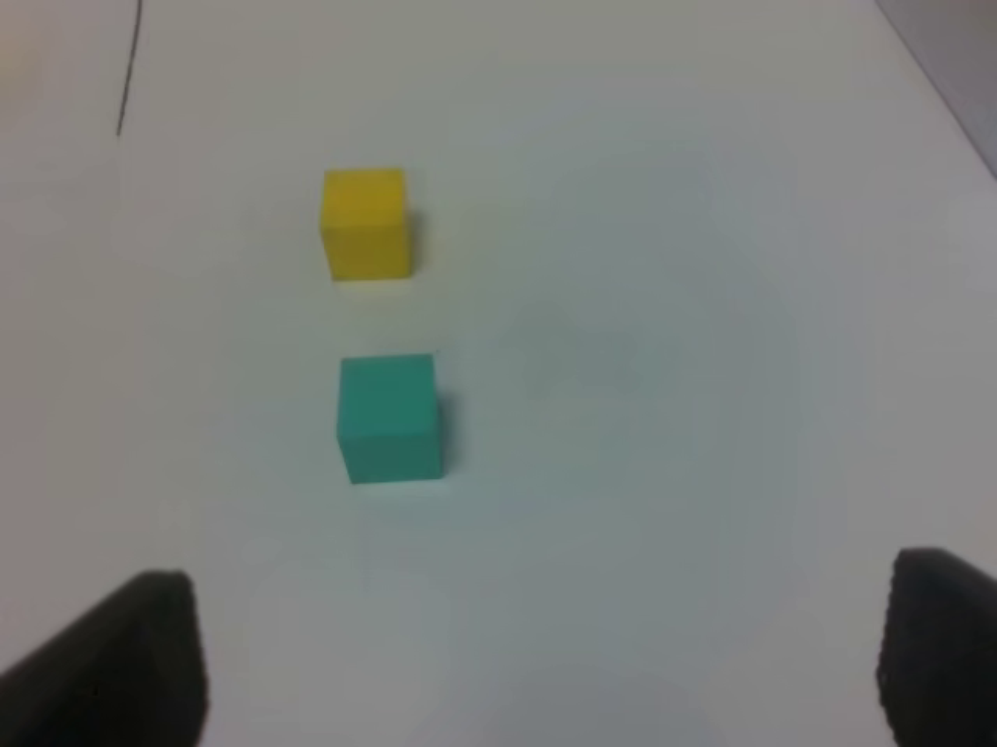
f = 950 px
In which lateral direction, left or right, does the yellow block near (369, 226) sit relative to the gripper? Left.
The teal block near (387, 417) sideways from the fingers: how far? Left by 4.0 cm.
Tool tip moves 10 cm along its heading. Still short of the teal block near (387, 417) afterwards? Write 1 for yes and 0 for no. 1
